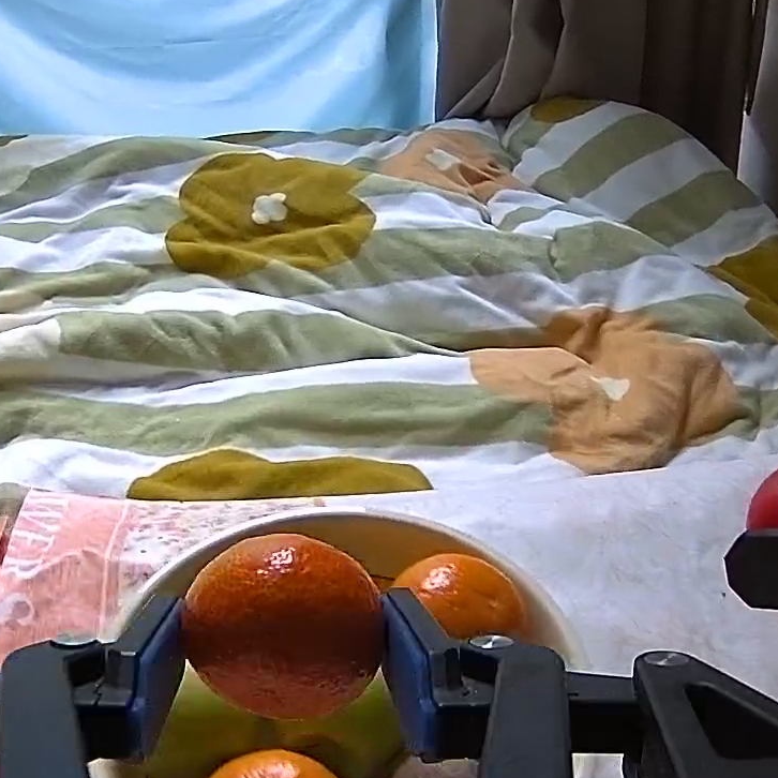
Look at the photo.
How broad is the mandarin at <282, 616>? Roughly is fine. Approx. 4 centimeters.
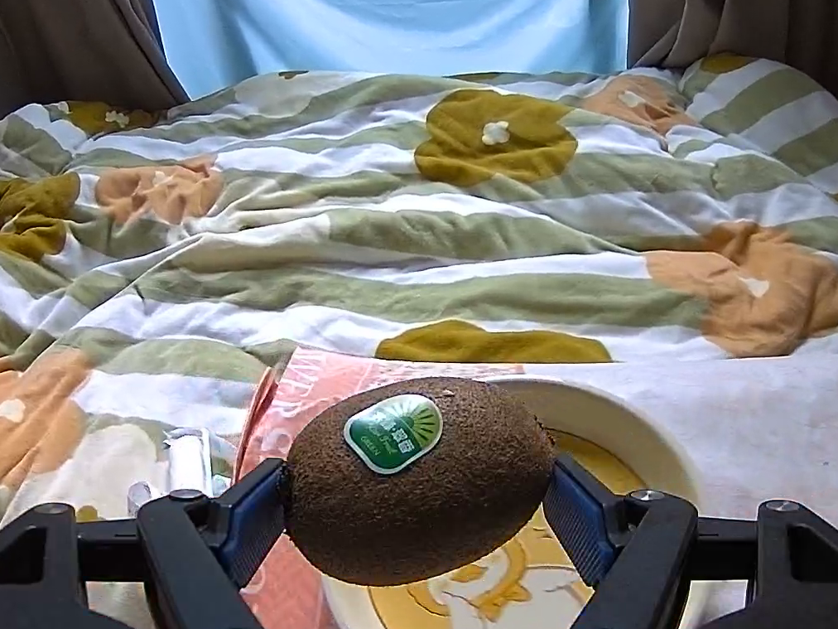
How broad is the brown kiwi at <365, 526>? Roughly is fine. Approx. 6 centimeters.
